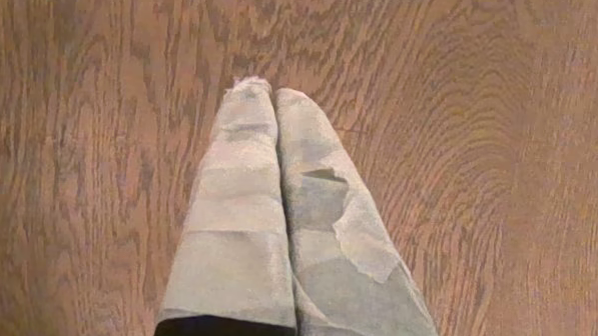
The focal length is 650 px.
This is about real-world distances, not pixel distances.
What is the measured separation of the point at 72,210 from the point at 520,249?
1.280ft

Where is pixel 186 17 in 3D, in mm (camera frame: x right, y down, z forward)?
(-94, -125, 521)

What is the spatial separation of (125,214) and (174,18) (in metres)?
0.170

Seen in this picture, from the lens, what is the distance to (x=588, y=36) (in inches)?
22.98

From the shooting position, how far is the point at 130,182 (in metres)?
0.530

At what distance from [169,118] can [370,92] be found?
0.558 feet

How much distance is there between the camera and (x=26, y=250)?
52.2 centimetres

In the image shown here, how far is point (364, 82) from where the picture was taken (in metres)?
0.554

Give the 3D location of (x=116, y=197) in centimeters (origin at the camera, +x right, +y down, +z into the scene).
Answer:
(-15.5, 2.5, 53.0)

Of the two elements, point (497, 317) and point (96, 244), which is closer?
point (96, 244)

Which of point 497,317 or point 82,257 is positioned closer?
point 82,257

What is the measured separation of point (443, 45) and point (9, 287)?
1.382 ft

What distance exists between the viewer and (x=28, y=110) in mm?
509

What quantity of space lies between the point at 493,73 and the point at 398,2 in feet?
0.337

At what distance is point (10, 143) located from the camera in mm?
509

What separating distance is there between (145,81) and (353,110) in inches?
6.93

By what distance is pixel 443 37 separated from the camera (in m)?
0.561

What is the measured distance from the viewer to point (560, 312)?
61.4 cm

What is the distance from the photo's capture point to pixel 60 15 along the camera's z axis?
504 millimetres

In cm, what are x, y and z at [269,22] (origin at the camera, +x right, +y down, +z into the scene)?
(-2.6, -12.1, 53.4)

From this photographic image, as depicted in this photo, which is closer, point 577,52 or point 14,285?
point 14,285
